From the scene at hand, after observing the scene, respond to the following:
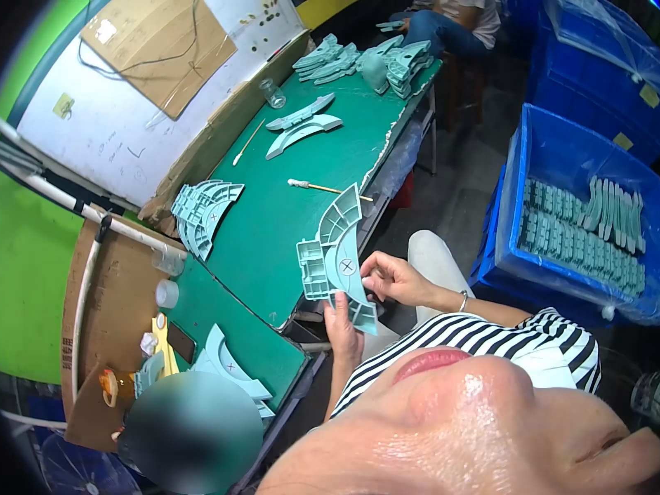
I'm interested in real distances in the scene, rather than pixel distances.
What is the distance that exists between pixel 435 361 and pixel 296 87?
994mm

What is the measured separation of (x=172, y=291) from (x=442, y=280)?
827 millimetres

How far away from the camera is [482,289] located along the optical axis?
33.59 inches

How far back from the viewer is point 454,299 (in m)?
0.362

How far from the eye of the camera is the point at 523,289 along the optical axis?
0.648m

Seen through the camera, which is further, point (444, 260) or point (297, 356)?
point (444, 260)

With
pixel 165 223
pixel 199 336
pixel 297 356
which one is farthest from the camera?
pixel 165 223

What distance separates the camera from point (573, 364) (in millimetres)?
122

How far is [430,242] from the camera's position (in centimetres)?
71.3

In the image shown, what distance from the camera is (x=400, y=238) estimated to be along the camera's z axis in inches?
49.36

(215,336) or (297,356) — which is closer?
(297,356)

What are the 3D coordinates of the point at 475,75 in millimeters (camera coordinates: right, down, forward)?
(858, -1071, 1092)

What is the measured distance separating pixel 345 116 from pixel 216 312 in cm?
68.2

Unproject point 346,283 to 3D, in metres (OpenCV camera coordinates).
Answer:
(0.027, 0.060, 0.417)

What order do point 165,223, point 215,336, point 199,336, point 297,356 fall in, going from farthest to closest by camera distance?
point 165,223, point 199,336, point 215,336, point 297,356

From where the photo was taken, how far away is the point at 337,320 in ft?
1.319

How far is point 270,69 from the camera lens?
0.730 m

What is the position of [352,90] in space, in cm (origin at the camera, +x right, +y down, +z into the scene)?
(6.2, -52.3, 72.5)

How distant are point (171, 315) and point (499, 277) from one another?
1.126m

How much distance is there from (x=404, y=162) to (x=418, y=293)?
567mm

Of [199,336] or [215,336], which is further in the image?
[199,336]

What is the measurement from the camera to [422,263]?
0.682m

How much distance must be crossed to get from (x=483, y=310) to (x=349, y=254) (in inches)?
9.49
